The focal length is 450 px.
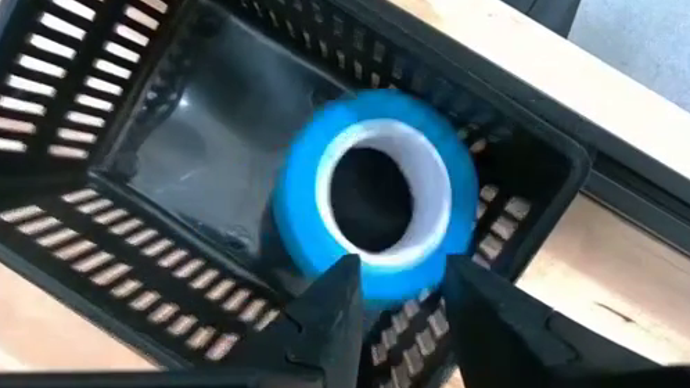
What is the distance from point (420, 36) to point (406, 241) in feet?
0.234

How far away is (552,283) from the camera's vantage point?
164mm

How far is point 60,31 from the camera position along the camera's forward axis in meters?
0.140

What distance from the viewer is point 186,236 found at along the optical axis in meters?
0.173

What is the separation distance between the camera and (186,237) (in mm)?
173

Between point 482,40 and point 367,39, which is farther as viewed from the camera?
point 482,40

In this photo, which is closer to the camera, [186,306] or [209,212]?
[186,306]

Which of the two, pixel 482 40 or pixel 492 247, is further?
pixel 482 40

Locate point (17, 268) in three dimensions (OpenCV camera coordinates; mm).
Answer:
(-92, 21, 129)

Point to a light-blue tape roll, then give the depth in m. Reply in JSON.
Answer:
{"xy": [378, 197], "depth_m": 0.164}

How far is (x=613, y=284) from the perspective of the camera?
0.530 ft

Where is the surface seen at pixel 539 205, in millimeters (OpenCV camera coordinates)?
(51, 3, 116)

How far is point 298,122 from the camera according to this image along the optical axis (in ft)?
0.554

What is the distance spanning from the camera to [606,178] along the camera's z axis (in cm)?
14.3

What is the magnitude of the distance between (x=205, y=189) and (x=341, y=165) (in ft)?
0.178

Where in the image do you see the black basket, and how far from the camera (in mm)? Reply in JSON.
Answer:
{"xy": [94, 208], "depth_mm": 161}

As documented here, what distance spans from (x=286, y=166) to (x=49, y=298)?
123 millimetres

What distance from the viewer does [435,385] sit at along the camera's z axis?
0.396 feet
